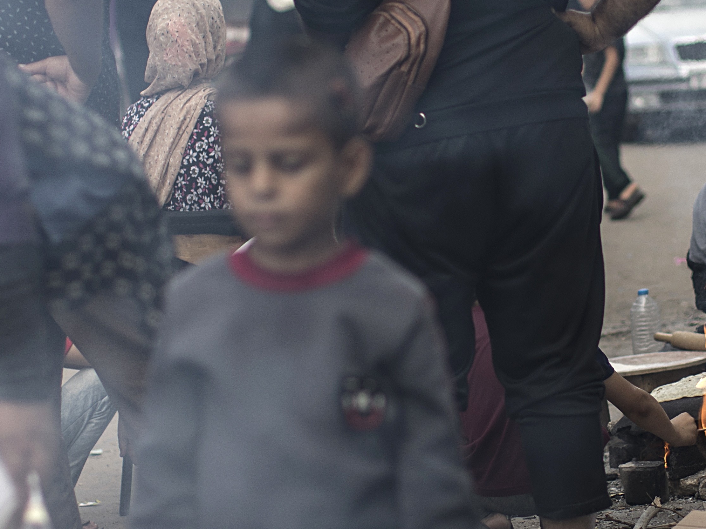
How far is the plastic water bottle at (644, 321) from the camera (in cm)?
709.0
